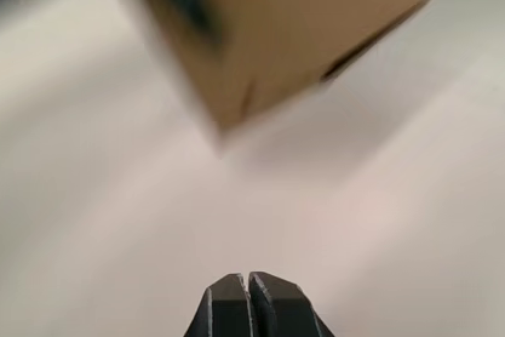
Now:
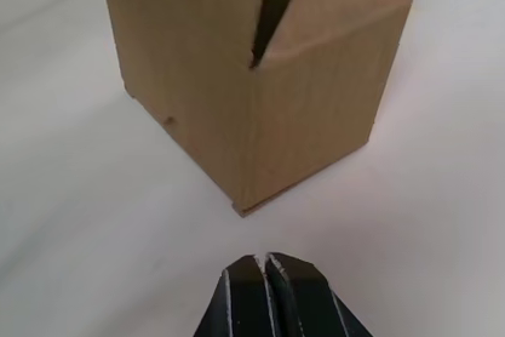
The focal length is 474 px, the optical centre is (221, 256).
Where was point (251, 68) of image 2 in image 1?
moved
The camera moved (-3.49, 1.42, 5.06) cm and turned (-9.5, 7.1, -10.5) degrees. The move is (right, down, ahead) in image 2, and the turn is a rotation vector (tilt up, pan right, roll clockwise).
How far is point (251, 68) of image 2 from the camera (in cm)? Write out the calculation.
Match in image 1: it moved, so can't triangulate
Estimated depth ≈ 12.9 cm
